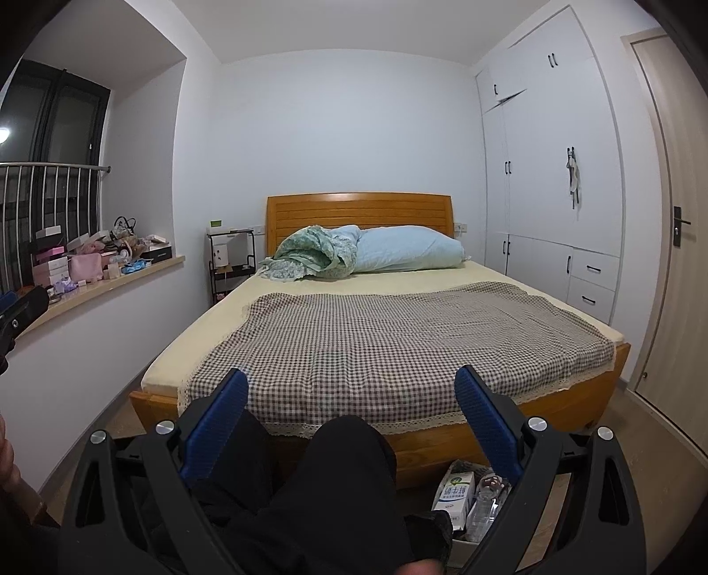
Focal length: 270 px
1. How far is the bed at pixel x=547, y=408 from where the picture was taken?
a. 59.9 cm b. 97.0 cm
a
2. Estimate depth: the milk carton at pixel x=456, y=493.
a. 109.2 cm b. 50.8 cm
b
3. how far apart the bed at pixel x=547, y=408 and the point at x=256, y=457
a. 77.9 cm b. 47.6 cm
a
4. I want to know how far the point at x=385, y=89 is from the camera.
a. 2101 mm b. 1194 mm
a
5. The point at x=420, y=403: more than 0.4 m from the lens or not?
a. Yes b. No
a
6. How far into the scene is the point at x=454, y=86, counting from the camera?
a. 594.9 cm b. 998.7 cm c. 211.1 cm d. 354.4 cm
c
